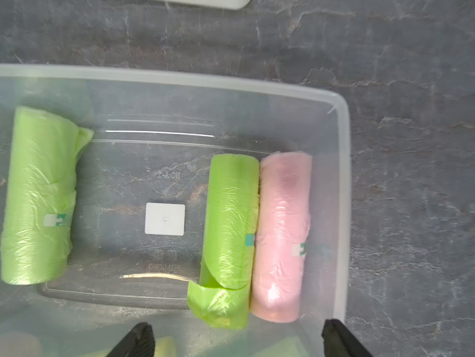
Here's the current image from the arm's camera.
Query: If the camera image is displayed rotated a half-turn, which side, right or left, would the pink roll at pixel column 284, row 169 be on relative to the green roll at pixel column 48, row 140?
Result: left
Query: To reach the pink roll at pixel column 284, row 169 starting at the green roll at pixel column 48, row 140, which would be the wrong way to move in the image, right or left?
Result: left
